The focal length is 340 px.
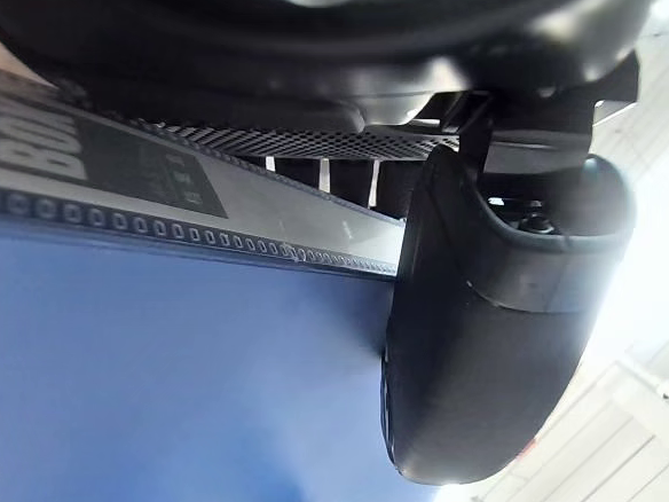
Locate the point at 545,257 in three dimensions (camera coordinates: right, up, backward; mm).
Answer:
(27, -1, -42)

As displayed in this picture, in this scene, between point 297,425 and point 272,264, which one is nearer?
point 272,264

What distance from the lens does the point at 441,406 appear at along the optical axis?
59mm

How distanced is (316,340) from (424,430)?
0.091ft

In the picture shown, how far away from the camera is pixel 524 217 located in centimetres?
4.8

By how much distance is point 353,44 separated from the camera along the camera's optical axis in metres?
0.043

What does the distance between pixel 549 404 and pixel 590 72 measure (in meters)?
0.053

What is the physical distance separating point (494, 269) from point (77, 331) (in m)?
0.058

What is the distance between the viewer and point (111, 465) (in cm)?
6.2

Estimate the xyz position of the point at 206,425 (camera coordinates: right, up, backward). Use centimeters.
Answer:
(-2.6, -3.6, -7.0)

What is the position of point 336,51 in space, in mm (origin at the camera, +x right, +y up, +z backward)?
(0, 25, -44)

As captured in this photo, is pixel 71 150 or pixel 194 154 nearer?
pixel 71 150

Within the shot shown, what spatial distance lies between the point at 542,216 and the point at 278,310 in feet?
0.157

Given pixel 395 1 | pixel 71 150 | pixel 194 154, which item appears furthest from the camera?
pixel 194 154

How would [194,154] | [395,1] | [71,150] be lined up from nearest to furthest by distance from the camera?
[395,1] → [71,150] → [194,154]

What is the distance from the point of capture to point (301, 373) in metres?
0.076

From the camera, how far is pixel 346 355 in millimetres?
79

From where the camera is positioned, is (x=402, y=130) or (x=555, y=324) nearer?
(x=555, y=324)

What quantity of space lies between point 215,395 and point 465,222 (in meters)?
0.057

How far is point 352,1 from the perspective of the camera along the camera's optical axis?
3.9cm

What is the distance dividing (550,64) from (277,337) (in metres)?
0.063

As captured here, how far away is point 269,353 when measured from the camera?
70 mm

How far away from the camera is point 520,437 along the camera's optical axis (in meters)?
0.063
